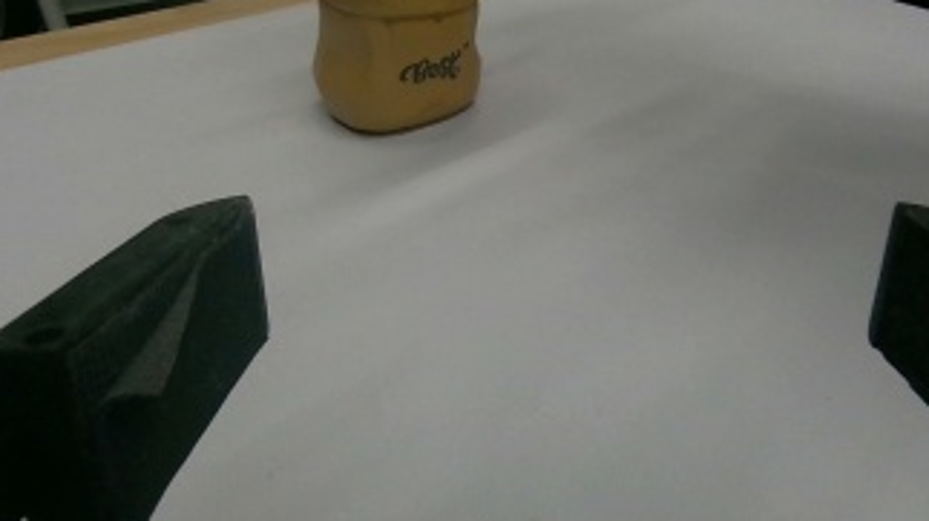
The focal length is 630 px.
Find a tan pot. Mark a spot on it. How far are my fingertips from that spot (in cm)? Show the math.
Where the fingertips would meet: pixel (557, 232), depth ≈ 11.4 cm
Tan pot: pixel (401, 47), depth ≈ 28.2 cm
Ahead = object depth − fingertip depth = 28.2 − 11.4 = 16.8 cm
Right of the fingertips ≈ -5.6 cm
Down from the fingertips ≈ -7.2 cm
Total distance = √(ahead² + right² + down²) = √(16.8² + (-5.6)² + (-7.2)²) = 19.1 cm
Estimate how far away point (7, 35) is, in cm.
142.5
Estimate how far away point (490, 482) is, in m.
0.169
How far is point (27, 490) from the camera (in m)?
0.056
